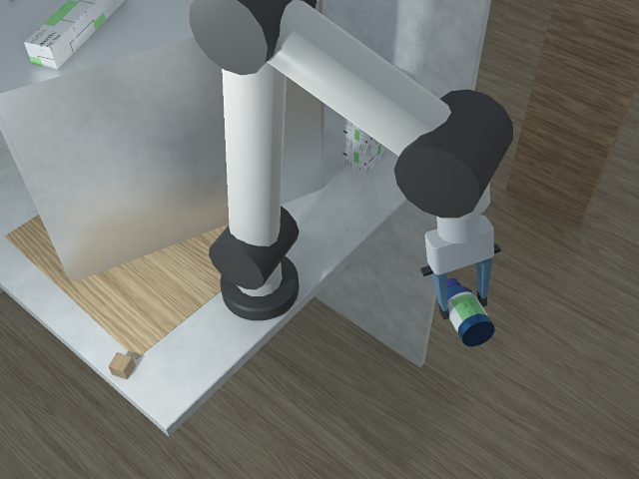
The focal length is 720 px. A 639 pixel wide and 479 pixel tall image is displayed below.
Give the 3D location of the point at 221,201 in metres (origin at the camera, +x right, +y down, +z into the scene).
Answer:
(-0.181, -0.071, 1.328)

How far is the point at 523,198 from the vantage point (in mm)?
2589

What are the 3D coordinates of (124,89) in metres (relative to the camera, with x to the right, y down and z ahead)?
(-0.290, -0.223, 1.069)

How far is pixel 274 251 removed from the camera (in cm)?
114.1

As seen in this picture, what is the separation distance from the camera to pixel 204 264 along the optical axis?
1317 millimetres

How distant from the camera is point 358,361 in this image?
2.17m

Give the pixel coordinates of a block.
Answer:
(122, 365)

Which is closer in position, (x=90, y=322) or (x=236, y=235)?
(x=236, y=235)

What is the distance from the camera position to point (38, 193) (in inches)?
44.29

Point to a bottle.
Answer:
[467,314]

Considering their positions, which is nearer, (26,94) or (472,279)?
(26,94)

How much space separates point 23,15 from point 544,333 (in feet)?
5.67

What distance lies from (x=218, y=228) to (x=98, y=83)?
0.41 meters

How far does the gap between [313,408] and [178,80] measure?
123.2cm

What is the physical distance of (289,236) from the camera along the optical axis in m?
1.17

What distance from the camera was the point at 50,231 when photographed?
1193 millimetres

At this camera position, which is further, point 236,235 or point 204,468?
point 204,468

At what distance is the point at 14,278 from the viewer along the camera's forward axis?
1.30m

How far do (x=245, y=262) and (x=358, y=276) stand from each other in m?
0.97
